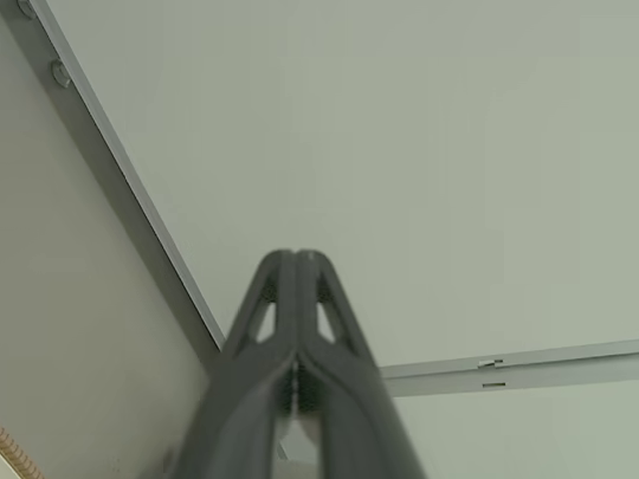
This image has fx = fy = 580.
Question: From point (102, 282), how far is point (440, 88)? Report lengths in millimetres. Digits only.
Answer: 509

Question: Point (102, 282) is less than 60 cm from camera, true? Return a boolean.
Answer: false

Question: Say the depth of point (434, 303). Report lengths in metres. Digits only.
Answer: 0.846

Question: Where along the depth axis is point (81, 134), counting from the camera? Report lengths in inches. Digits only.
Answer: 31.1

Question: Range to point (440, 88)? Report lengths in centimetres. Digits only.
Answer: 65.6

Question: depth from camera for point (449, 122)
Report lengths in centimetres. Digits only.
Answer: 67.9

